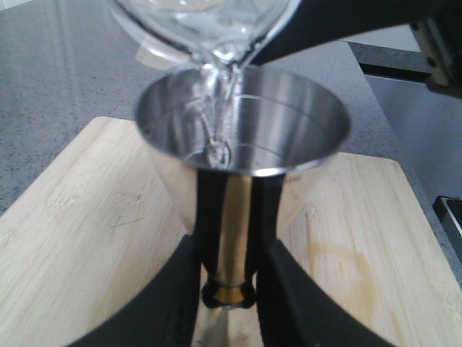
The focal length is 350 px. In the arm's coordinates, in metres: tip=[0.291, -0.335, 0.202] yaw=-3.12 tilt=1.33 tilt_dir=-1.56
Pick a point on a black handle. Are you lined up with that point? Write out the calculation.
Black handle: pixel (320, 22)
Where the gripper would land if lowered vertically: below the picture
Error right in the picture: about 0.019 m
Error up in the picture: about 0.024 m
Picture right, in the arm's axes = (cos(yaw), sin(yaw)) = (cos(-3.12), sin(-3.12)) = (-1.000, -0.022)
Picture up, in the arm's axes = (-sin(yaw), cos(yaw)) = (0.022, -1.000)
Move = error right * picture right + error up * picture up = 0.019 * (-1.000, -0.022) + 0.024 * (0.022, -1.000) = (-0.018, -0.024) m
New position = tip + move = (0.291, -0.335) + (-0.018, -0.024) = (0.273, -0.359) m
Distance to move = sqrt((-0.018)^2 + (-0.024)^2) = 0.030 m
Lined up (within 0.02 m)? 0.030 >= 0.02, so no
